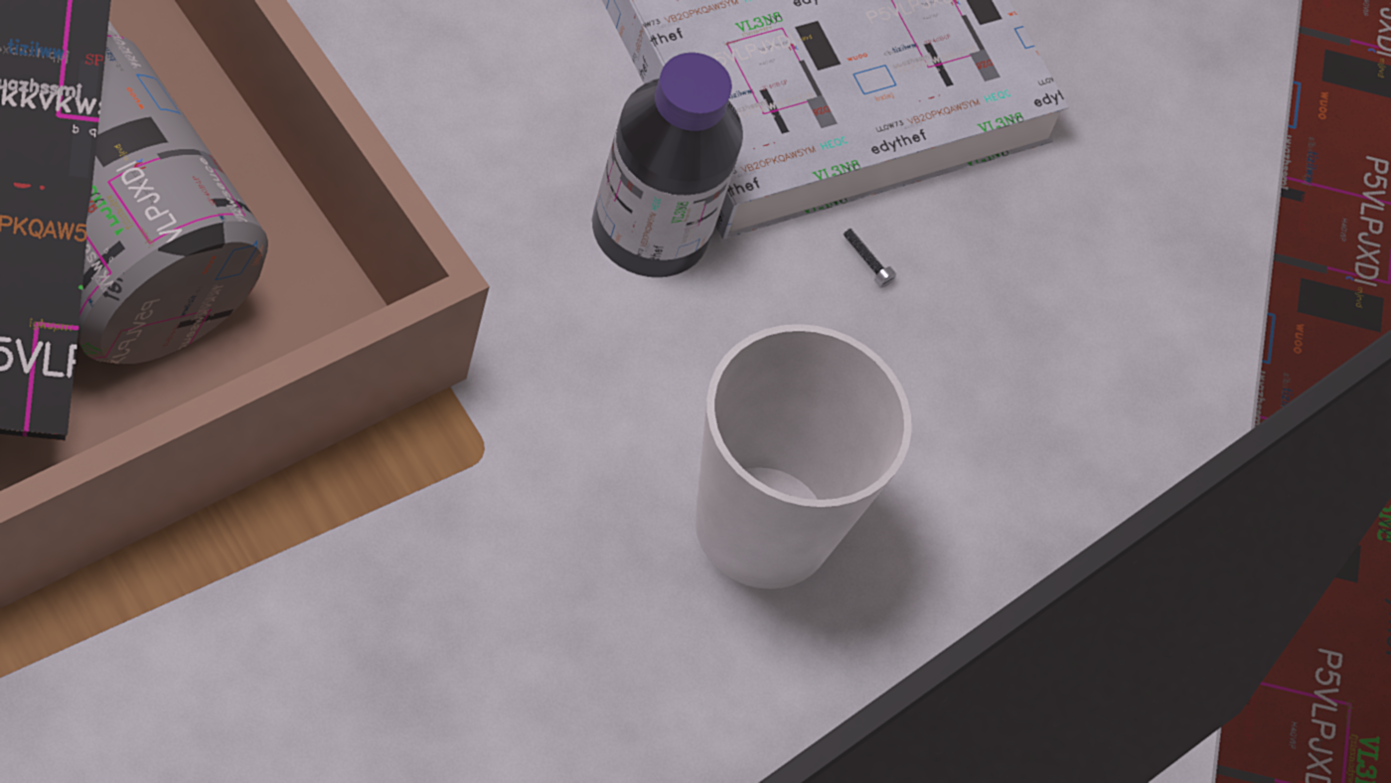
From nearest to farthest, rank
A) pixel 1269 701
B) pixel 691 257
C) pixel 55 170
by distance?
pixel 55 170
pixel 691 257
pixel 1269 701

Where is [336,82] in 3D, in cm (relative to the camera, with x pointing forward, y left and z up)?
(158.6, 14.8, 12.7)

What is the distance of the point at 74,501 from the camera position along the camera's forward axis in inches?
58.40

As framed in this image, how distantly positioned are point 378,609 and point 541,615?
0.219 feet

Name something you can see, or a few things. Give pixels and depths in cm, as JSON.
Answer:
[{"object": "cup", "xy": [795, 443], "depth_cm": 159.8}]

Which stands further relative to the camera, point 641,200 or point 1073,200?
point 1073,200

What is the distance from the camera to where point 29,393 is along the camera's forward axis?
4.961 ft

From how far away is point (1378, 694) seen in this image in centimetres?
252.0

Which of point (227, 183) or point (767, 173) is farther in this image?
point (767, 173)

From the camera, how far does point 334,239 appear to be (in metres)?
1.633

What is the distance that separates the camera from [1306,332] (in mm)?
2652

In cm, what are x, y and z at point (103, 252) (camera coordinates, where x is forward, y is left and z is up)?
(152.0, 23.4, 5.5)

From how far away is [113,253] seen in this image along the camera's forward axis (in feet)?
4.982

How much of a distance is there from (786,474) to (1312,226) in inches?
45.80

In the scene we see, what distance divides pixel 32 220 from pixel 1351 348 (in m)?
1.339

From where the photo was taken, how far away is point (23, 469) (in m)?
1.554

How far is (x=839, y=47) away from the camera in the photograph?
169.9 centimetres

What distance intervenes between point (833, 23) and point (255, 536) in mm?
356
